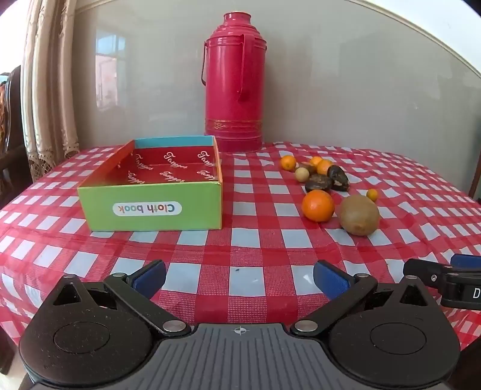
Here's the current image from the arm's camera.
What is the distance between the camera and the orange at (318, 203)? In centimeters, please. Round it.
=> roughly 25 centimeters
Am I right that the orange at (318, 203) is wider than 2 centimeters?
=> yes
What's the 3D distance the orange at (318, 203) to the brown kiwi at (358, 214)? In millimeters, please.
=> roughly 50 millimeters
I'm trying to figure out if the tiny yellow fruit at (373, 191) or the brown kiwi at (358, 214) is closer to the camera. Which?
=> the brown kiwi
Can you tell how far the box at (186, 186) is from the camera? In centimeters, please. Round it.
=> roughly 21 centimeters
